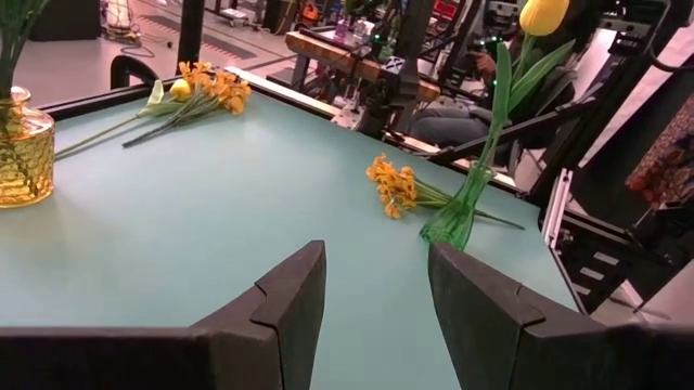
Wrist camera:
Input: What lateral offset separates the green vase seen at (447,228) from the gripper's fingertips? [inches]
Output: Right: 4.8 in.
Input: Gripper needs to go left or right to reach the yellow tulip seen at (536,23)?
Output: Right.
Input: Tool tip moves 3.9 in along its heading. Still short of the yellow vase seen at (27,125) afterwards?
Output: Yep.
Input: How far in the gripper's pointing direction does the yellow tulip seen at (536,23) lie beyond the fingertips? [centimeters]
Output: About 26.1 cm.
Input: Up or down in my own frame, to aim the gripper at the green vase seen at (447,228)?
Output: Down.
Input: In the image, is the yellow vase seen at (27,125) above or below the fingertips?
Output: Above.
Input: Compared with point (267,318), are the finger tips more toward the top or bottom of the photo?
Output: Top.
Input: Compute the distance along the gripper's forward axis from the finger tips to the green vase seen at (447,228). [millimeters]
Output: About 345 mm.
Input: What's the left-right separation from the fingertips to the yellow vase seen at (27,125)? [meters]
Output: Left: 0.297 m.
